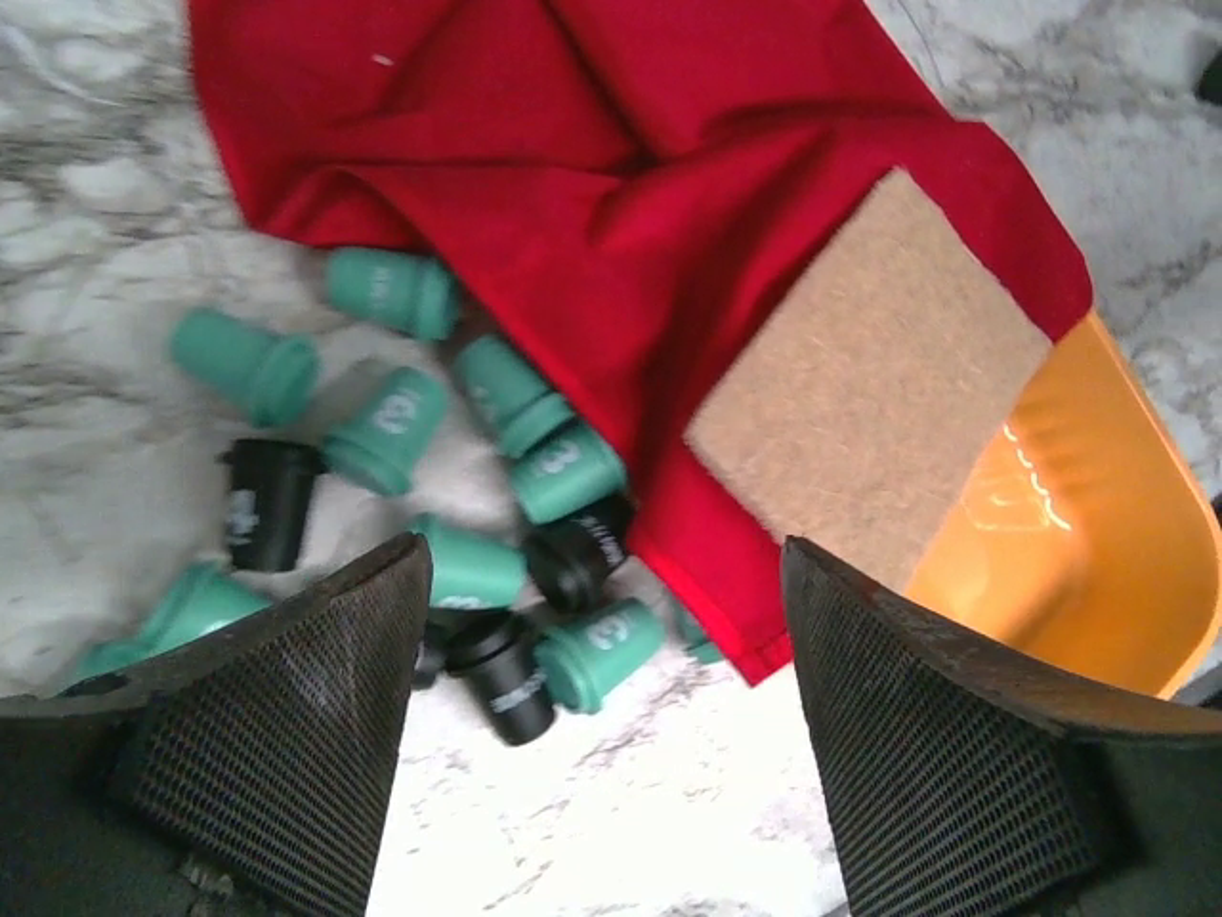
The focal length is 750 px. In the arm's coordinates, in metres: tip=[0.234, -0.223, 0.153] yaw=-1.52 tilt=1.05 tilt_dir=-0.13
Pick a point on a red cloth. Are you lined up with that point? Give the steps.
Red cloth: pixel (625, 170)
Going straight down, the gripper lands at: (487, 558)
Offset right in the image ≈ 0.056 m
Offset up in the image ≈ 0.165 m
Image right, in the arm's axes = (cos(yaw), sin(yaw)) = (cos(-1.52), sin(-1.52)) = (0.051, -0.999)
Image up, in the arm's axes = (-sin(yaw), cos(yaw)) = (0.999, 0.051)
Move = offset right × image right + offset up × image up = 0.056 × (0.051, -0.999) + 0.165 × (0.999, 0.051) = (0.168, -0.048) m
Goal = tip + move = (0.234, -0.223) + (0.168, -0.048) = (0.402, -0.271) m
Length of the move = √(0.168² + (-0.048)²) = 0.175 m
Lined up (within 0.02 m)? 0.175 ≥ 0.02, so no
